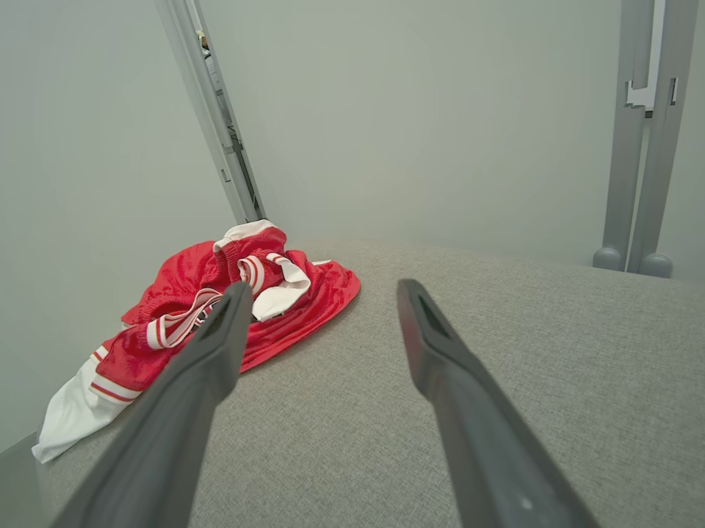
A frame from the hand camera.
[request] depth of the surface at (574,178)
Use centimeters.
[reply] 63.6 cm
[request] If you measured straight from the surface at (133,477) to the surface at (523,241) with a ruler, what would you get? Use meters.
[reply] 0.784 m
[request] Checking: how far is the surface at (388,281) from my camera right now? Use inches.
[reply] 17.1 in
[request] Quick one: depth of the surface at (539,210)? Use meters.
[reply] 0.695 m
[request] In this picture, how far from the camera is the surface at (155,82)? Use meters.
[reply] 0.769 m
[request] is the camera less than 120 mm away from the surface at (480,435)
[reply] Yes
